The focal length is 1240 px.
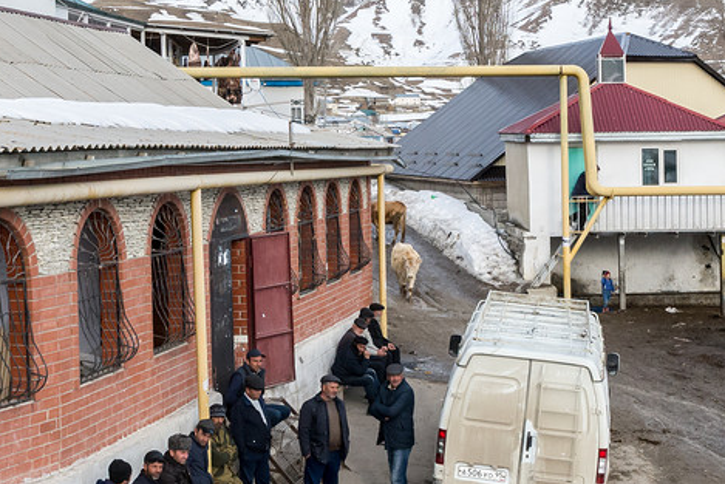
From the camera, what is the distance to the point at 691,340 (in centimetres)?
2701

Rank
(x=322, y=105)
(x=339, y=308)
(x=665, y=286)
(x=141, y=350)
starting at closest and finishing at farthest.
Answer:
(x=141, y=350) → (x=339, y=308) → (x=665, y=286) → (x=322, y=105)

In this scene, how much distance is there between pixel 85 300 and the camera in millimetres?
11906

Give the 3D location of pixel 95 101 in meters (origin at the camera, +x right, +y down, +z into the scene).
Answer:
(-3.19, -1.68, 14.60)

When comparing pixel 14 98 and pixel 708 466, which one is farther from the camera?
pixel 708 466

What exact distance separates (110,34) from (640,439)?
33.4ft

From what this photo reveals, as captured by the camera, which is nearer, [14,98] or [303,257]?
[14,98]

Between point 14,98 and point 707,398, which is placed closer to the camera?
point 14,98

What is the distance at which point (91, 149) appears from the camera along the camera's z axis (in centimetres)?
1021

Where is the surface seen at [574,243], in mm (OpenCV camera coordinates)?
(5019, 53, 30141)

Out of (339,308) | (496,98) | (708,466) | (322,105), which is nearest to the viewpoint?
(708,466)

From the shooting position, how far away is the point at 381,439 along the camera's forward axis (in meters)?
13.9

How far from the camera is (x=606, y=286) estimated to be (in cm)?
3078

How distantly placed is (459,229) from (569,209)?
262 inches

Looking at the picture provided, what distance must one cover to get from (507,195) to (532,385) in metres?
23.0

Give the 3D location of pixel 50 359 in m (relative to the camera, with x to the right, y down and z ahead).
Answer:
(-2.68, 1.01, 10.39)

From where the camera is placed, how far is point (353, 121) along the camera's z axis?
6230 cm

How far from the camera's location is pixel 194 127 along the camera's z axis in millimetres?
14916

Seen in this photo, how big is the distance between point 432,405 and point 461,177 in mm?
21003

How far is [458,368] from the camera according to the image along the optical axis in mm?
13138

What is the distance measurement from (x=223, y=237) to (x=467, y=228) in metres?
21.8

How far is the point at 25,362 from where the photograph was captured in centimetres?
1019

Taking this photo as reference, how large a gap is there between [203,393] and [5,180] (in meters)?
3.89
